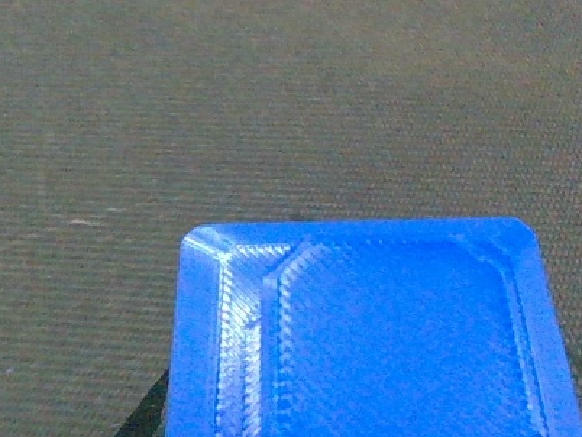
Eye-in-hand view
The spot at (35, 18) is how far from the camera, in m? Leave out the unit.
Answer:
0.224
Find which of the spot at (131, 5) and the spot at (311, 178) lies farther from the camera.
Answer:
spot at (131, 5)
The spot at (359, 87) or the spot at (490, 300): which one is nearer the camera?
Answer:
spot at (490, 300)
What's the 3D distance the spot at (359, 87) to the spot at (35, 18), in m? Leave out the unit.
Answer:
0.126
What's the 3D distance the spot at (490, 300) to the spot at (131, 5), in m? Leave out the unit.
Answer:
0.202
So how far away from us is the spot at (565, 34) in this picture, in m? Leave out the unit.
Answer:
0.205
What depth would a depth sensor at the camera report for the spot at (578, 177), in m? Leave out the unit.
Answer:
0.169
